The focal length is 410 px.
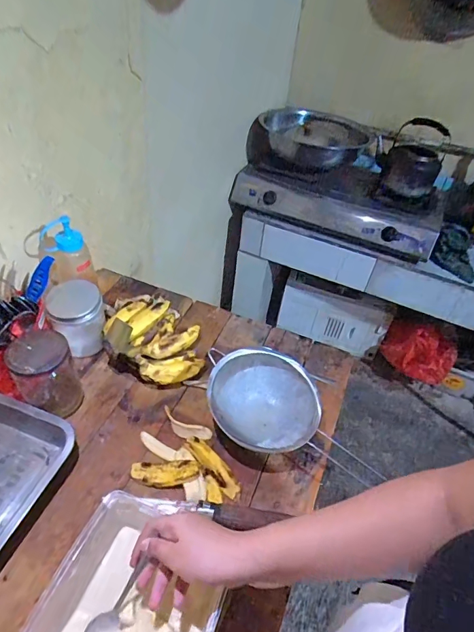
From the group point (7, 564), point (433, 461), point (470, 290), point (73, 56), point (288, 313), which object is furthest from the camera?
point (288, 313)

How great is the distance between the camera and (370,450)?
1.480 m

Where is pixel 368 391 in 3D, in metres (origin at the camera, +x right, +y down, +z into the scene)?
(0.555, 0.317, 1.718)

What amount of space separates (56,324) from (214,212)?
89.6cm

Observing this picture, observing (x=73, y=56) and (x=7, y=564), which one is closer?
(x=7, y=564)

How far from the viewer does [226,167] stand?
1426 mm

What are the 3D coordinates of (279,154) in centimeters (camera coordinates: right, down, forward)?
(14.1, -54.1, 137.5)

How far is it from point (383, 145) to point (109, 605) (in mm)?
1397

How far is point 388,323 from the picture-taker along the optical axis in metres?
1.654

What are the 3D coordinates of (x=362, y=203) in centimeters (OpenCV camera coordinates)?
(41.7, -37.4, 136.0)

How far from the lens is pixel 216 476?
59.2 cm

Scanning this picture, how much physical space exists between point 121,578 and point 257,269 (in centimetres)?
124.1

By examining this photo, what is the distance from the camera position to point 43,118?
0.656 m

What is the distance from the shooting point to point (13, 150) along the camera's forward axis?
24.73 inches

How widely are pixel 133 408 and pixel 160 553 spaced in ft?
0.940

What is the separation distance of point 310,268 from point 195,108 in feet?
2.194

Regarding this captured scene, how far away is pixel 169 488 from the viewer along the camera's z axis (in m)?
0.575

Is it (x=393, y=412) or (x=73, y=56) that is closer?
(x=73, y=56)

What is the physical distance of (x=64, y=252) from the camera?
688 millimetres

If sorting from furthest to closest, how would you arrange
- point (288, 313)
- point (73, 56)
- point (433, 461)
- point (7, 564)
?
point (288, 313) → point (433, 461) → point (73, 56) → point (7, 564)

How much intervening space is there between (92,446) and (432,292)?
1.175m

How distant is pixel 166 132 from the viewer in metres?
1.463

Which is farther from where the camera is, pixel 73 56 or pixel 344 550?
pixel 73 56
